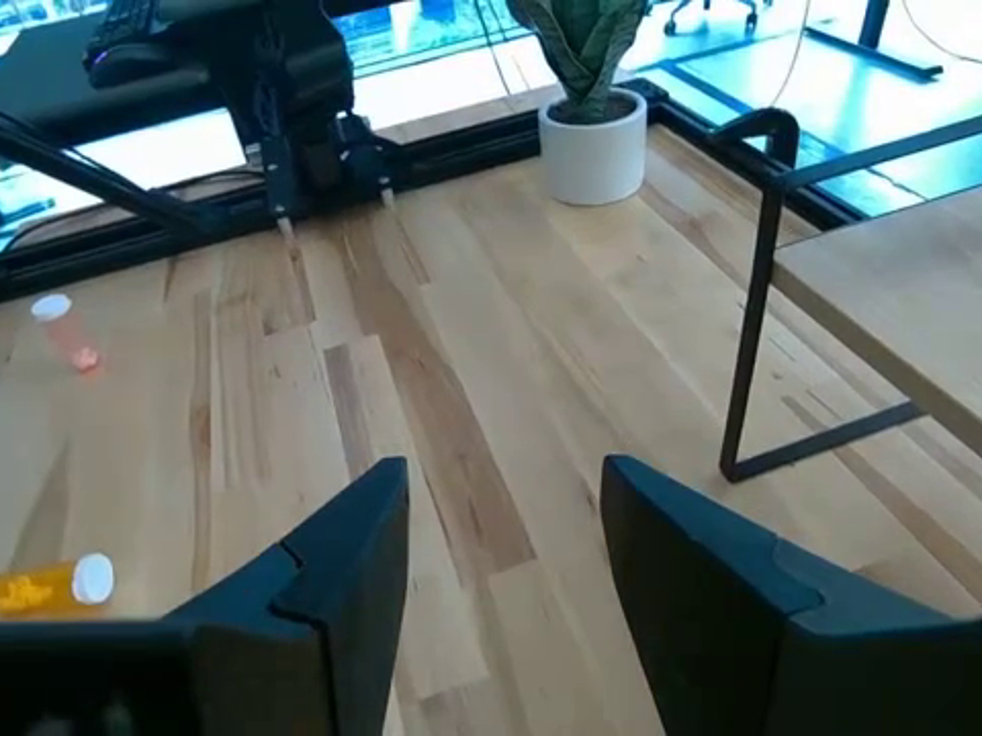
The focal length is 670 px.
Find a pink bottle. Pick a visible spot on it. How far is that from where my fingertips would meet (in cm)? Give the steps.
Where the fingertips would meet: at (516, 482), depth ≈ 10.9 cm
Pink bottle: at (52, 309), depth ≈ 50.4 cm
Ahead = object depth - fingertip depth = 50.4 - 10.9 = 39.5 cm
Right of the fingertips ≈ -31.7 cm
Down from the fingertips ≈ -6.4 cm
Total distance = √(ahead² + right² + down²) = √(39.5² + (-31.7)² + (-6.4)²) = 51.0 cm
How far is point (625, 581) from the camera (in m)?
0.095
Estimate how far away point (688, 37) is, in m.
3.375
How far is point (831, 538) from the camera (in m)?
0.334
